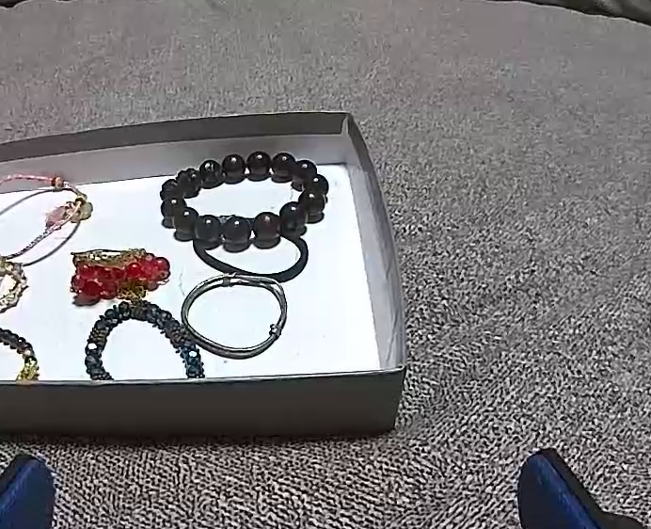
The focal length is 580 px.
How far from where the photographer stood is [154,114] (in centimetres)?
41.1

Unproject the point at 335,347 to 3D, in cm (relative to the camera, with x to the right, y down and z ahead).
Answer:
(0.4, 3.5, 24.1)

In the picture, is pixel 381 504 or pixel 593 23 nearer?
pixel 381 504

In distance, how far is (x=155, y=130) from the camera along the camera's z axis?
32.6cm

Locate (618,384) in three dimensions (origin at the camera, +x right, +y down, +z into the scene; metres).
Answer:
(0.125, 0.048, 0.219)

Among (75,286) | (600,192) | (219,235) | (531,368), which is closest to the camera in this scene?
(531,368)

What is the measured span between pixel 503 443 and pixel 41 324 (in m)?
0.210

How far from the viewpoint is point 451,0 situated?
65.1 cm

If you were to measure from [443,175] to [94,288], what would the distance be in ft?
0.686

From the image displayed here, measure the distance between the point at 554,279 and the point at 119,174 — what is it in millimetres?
255

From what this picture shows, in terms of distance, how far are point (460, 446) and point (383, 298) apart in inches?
2.80

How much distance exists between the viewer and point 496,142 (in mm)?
379

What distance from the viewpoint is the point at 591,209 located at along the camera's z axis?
0.319 m

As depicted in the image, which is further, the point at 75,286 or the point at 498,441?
the point at 75,286

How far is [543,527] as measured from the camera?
0.097 m

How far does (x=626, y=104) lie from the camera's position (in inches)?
17.76

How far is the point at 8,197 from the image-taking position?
33.3 cm

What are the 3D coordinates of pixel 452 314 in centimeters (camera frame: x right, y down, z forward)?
(5.6, 2.2, 25.1)

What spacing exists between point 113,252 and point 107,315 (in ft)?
0.129

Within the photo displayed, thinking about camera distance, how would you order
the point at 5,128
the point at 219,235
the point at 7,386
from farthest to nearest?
the point at 5,128 → the point at 219,235 → the point at 7,386

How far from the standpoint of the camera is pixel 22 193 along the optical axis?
335 millimetres

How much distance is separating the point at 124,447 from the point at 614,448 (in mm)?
187

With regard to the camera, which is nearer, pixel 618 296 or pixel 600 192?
pixel 618 296
